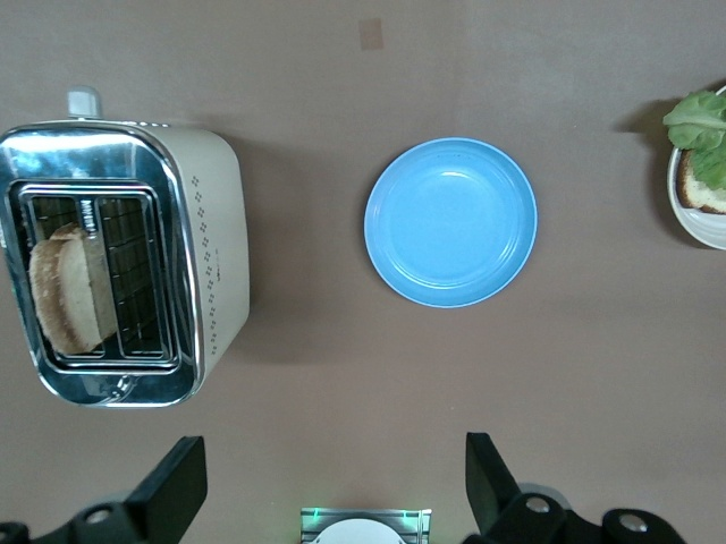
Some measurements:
**gripper needs to avoid the toaster — move left or right?
A) right
B) left**
A

**Imagine someone sliding the bread slice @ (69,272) over to the blue plate @ (452,209). Right or left, in the image?
A) right
B) left**
A

**Down or up in the image: which way moves the gripper away from the blue plate @ (452,209)?
A) down
B) up**
A

